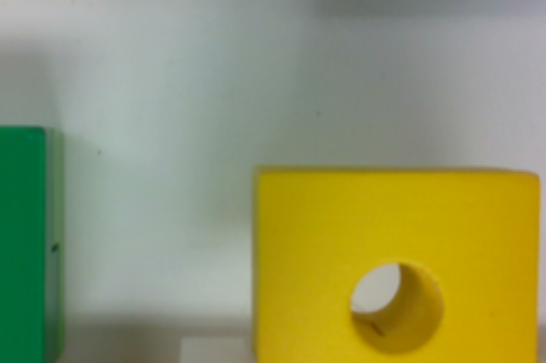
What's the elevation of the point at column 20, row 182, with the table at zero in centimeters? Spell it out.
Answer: three centimetres
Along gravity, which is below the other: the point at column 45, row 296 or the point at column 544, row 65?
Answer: the point at column 544, row 65
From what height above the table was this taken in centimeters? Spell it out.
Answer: eighteen centimetres
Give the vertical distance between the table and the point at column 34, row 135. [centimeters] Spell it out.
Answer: three centimetres
